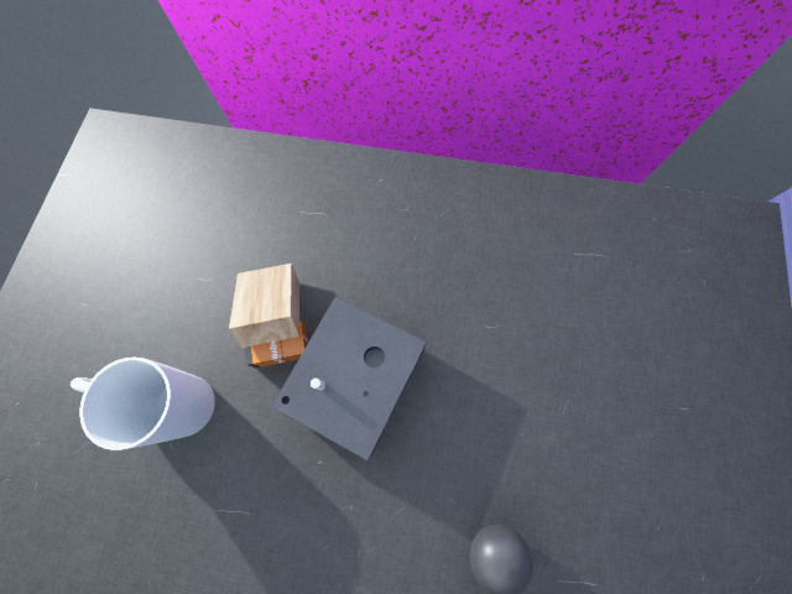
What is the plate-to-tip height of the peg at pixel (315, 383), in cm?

2.7 centimeters

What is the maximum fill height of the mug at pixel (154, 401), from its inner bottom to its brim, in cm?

9.7 centimeters

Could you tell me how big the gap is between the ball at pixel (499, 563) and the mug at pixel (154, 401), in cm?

29.6 centimeters

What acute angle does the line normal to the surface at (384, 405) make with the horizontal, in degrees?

90°

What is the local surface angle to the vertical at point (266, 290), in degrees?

63°

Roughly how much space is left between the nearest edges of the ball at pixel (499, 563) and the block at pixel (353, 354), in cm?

12.3 centimeters

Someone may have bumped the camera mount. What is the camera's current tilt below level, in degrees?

73°

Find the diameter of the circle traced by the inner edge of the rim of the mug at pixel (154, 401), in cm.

7.3 centimeters

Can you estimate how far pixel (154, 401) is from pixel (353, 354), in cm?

23.3 centimeters

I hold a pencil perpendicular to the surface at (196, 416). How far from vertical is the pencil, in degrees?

86°

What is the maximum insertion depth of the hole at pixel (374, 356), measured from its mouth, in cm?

1.7 centimeters

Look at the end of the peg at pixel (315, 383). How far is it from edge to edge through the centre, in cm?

0.9 centimeters

